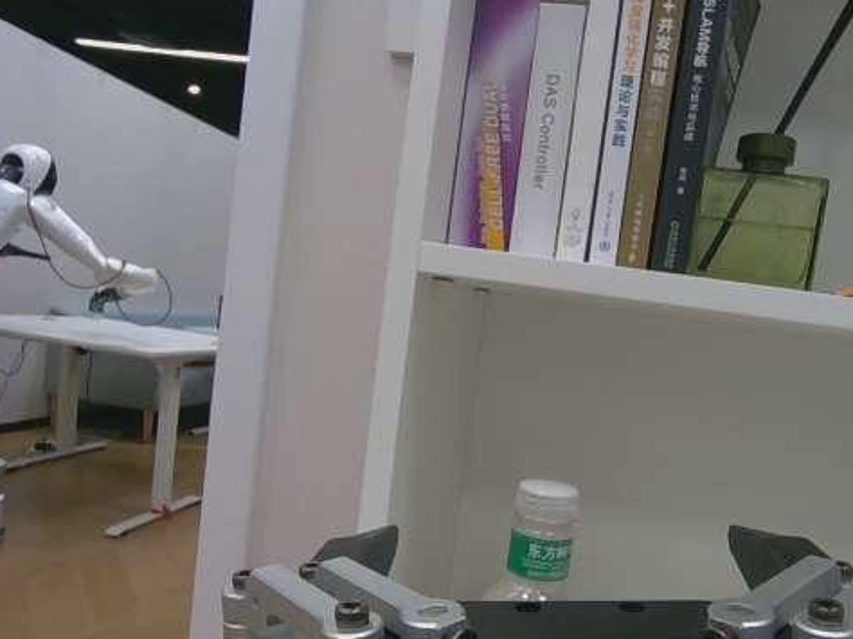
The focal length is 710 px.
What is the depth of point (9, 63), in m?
3.48
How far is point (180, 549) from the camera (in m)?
2.63
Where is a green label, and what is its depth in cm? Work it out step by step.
Location: (535, 557)
Endpoints: (509, 552), (569, 563)
Size in pixels = sqrt((569 - 509)^2 + (563 - 552)^2) = 61 px
Actual size ≈ 3.9 cm
Distance from the camera = focal length * actual size / size in pixels = 710 * 3.9 / 61 = 45.4 cm
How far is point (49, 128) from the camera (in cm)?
371.0
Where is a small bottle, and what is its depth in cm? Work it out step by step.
Location: (547, 506)
Endpoints: (510, 536), (570, 555)
Size in pixels = sqrt((570 - 510)^2 + (555 - 536)^2) = 63 px
Actual size ≈ 4.0 cm
Distance from the camera = focal length * actual size / size in pixels = 710 * 4.0 / 63 = 45.1 cm
